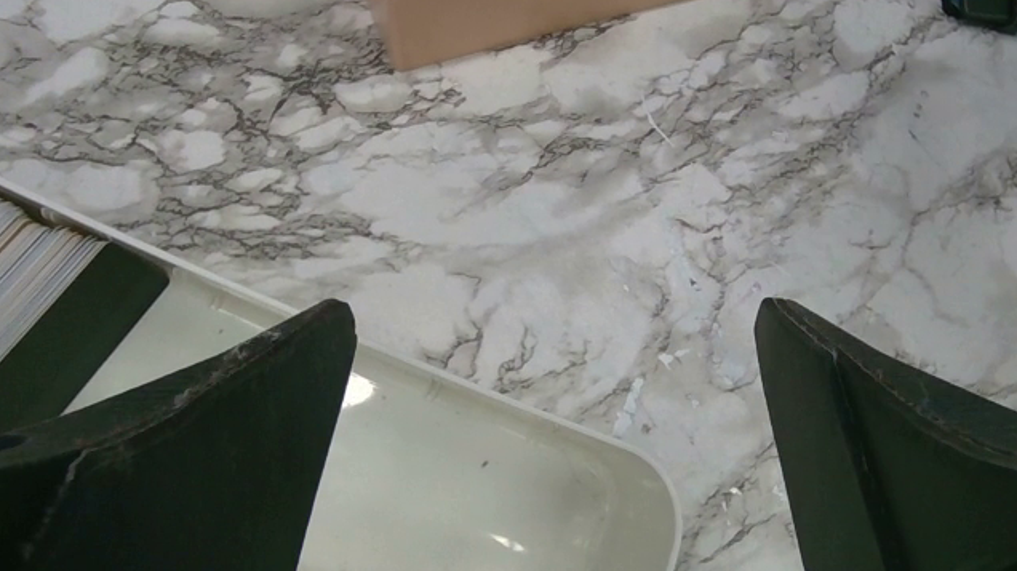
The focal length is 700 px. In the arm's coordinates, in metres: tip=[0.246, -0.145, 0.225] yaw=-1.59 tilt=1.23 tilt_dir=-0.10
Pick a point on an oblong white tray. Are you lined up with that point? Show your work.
Oblong white tray: pixel (488, 506)
Going straight down, the gripper lands at: (490, 393)
Gap right in the picture ~ 0.007 m
Gap up in the picture ~ -0.046 m
Picture right, in the arm's axes = (cos(yaw), sin(yaw)) = (cos(-1.59), sin(-1.59)) = (-0.019, -1.000)
Picture up, in the arm's axes = (-sin(yaw), cos(yaw)) = (1.000, -0.019)
Move = gap right * picture right + gap up * picture up = 0.007 * (-0.019, -1.000) + (-0.046) * (1.000, -0.019) = (-0.046, -0.006) m
New position = tip + move = (0.246, -0.145) + (-0.046, -0.006) = (0.200, -0.151) m
Distance to move = sqrt((-0.046)**2 + (-0.006)**2) = 0.046 m
Lined up (within 0.02 m)? 0.046 >= 0.02, so no
